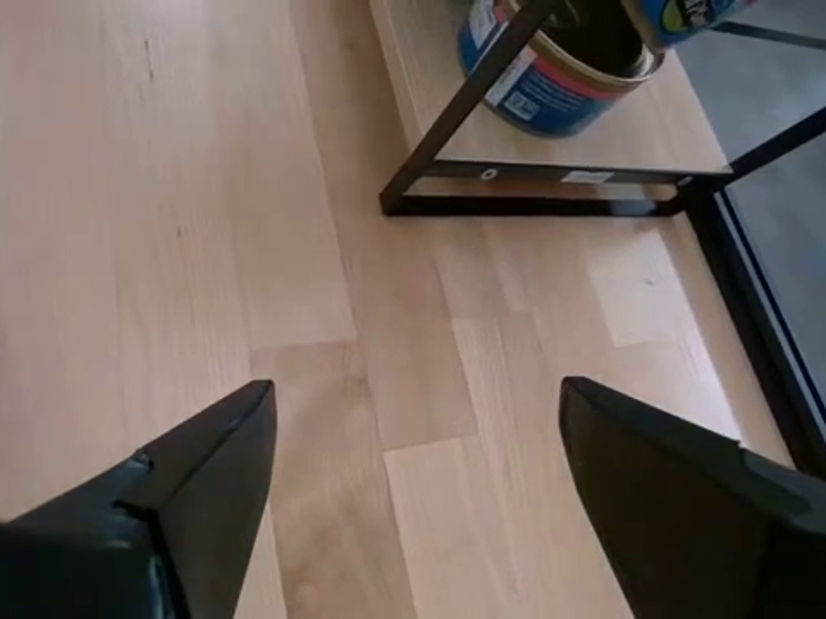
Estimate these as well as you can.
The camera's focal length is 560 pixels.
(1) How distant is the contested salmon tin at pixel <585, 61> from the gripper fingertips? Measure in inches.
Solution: 7.3 in.
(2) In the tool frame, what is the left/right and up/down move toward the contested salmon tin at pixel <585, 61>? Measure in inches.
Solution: Right: 3.1 in, up: 2.8 in.
